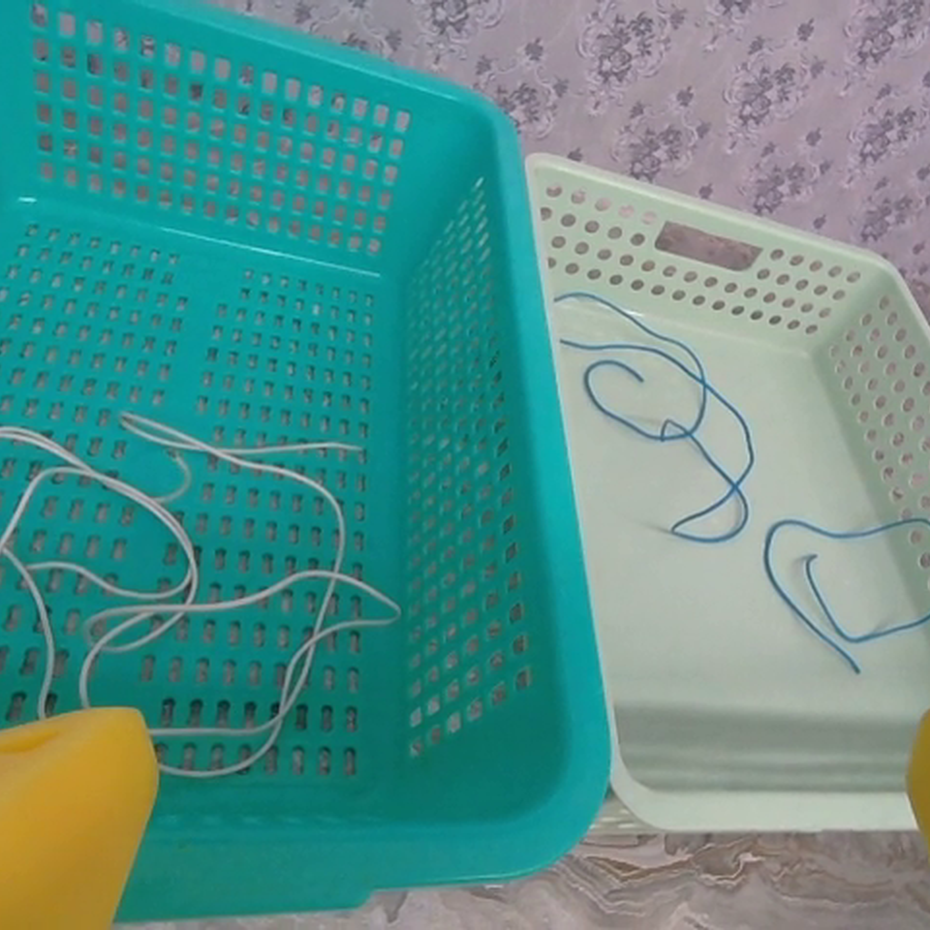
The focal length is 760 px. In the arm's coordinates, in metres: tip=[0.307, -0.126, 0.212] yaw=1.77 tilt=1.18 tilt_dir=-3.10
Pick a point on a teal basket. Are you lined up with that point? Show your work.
Teal basket: pixel (471, 291)
Going straight down, the gripper lands at: (375, 898)
Offset right in the image ≈ 0.015 m
Offset up in the image ≈ 0.237 m
Image right, in the arm's axes = (cos(yaw), sin(yaw)) = (cos(1.77), sin(1.77)) = (-0.198, 0.980)
Image up, in the arm's axes = (-sin(yaw), cos(yaw)) = (-0.980, -0.198)
Move = offset right × image right + offset up × image up = 0.015 × (-0.198, 0.980) + 0.237 × (-0.980, -0.198) = (-0.235, -0.032) m
Target = tip + move = (0.307, -0.126) + (-0.235, -0.032) = (0.072, -0.158) m
Distance to move = √((-0.235)² + (-0.032)²) = 0.237 m
Lined up (within 0.02 m)? 0.237 ≥ 0.02, so no
